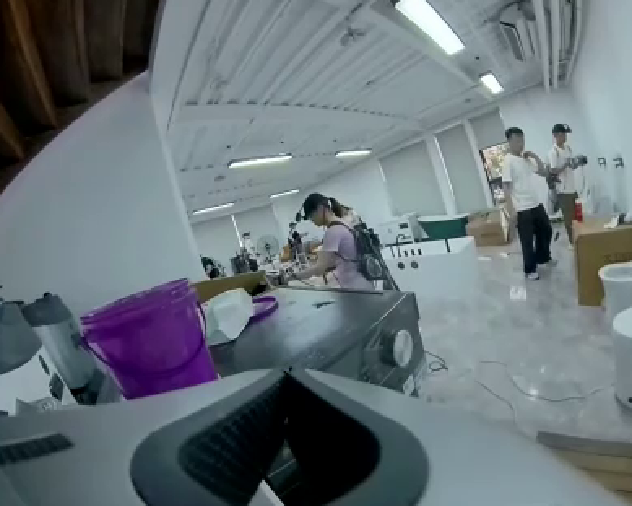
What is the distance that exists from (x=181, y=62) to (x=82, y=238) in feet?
4.419

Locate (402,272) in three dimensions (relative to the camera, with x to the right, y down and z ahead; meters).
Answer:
(1.141, 0.258, 3.167)

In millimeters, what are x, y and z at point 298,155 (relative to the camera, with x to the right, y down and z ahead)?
(-325, -1863, 4464)

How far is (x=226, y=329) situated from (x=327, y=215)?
1.296m

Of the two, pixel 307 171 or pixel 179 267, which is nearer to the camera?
pixel 179 267

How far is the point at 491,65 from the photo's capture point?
2.611m

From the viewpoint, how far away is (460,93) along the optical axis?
359.9 centimetres

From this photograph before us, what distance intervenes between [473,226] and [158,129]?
483.9cm

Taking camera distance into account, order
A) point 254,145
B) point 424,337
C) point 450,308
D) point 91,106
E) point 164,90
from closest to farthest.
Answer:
point 91,106 < point 164,90 < point 424,337 < point 450,308 < point 254,145

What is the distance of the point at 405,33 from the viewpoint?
5.411 ft

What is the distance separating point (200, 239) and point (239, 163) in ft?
5.356

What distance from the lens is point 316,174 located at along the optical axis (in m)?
5.015

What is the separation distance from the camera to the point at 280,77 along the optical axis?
7.351ft

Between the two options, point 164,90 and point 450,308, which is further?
point 450,308

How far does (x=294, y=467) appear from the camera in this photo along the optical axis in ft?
0.816

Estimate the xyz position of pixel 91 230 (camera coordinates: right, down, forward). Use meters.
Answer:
(-1.385, -0.141, 1.166)

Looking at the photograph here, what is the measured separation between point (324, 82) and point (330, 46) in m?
0.879

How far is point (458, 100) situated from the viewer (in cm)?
361.2

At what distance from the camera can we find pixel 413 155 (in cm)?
469.6

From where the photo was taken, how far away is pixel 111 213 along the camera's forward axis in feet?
4.119

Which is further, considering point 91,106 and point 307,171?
point 307,171

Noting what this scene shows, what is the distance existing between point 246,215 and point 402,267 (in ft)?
10.286

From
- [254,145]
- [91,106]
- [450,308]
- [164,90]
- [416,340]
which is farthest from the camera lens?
[254,145]
